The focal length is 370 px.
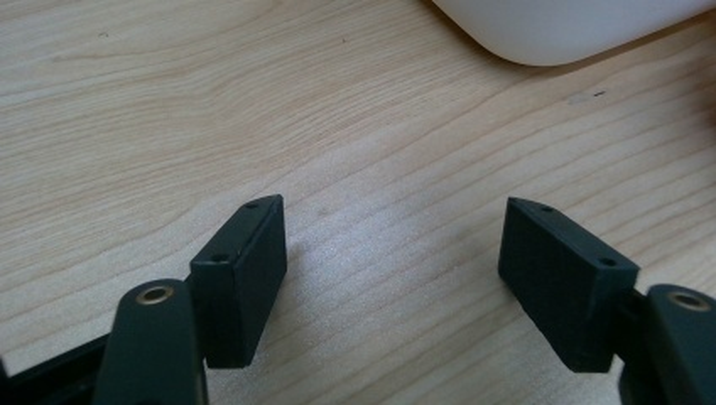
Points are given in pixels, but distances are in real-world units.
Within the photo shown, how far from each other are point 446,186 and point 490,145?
2.5 centimetres

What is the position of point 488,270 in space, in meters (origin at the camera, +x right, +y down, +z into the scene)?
(0.039, 0.020, 0.108)

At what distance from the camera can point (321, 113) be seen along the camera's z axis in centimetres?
13.7

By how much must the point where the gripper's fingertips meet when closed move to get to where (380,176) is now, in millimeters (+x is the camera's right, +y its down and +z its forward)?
(-2, -16, 10)

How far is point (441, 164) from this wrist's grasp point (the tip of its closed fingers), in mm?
31

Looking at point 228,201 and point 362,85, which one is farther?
point 362,85

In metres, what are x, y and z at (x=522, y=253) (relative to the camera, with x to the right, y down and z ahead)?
(0.037, 0.012, 0.083)

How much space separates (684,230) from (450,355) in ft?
0.282

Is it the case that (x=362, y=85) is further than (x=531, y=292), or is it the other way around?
(x=362, y=85)

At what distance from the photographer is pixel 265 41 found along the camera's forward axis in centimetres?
15.7

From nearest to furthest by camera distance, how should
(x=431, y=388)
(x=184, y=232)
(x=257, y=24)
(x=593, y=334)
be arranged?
(x=593, y=334) < (x=431, y=388) < (x=184, y=232) < (x=257, y=24)

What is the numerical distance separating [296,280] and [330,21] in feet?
0.390

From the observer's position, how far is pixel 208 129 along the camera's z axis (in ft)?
0.437

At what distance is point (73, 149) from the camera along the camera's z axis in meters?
0.128

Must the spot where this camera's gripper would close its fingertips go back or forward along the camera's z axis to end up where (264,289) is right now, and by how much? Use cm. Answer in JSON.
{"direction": "back", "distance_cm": 3.6}

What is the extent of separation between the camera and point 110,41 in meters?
0.156

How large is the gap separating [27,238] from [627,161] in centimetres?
19.8

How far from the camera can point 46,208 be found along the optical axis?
0.116 m

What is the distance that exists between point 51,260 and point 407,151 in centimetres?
11.6

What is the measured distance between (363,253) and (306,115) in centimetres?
5.9

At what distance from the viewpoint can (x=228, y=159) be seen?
12.7 cm

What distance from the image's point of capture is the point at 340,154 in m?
0.128

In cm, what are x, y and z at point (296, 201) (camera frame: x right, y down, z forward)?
(-2.0, 0.0, 11.9)

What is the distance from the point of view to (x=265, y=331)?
10.0 centimetres

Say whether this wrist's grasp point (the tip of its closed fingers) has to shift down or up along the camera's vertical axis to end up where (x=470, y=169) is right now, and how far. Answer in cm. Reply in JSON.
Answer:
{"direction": "up", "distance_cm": 1.9}

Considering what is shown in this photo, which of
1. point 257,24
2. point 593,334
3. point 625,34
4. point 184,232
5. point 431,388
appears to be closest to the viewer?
point 593,334

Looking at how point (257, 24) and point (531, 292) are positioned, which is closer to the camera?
point (531, 292)
